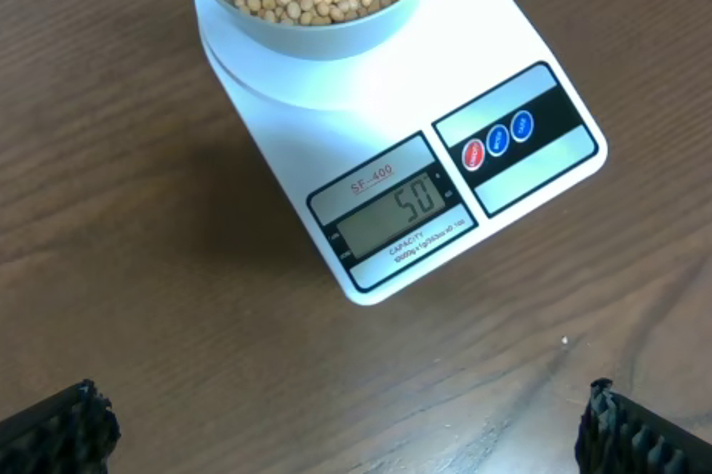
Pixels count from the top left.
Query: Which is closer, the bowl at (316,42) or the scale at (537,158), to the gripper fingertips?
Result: bowl
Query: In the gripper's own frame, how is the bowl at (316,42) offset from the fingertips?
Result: 1.3 cm left, then 5.7 cm up, then 15.1 cm forward
